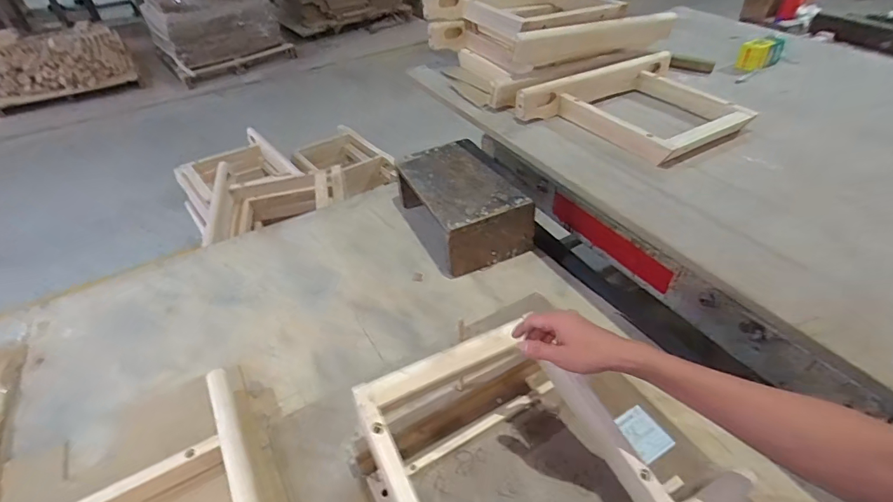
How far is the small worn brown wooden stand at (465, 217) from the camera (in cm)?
106.4
